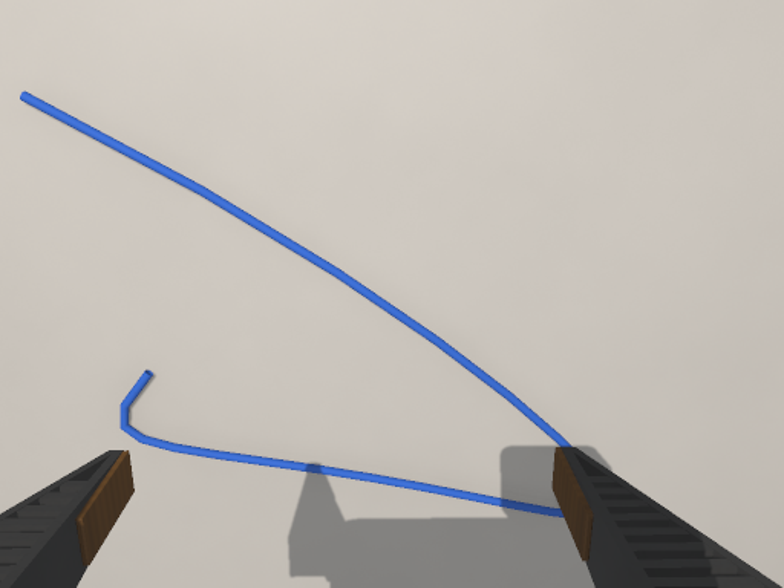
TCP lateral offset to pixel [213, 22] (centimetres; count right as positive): -5
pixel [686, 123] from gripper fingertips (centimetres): 17
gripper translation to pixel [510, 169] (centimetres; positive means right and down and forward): 5, -5, 12
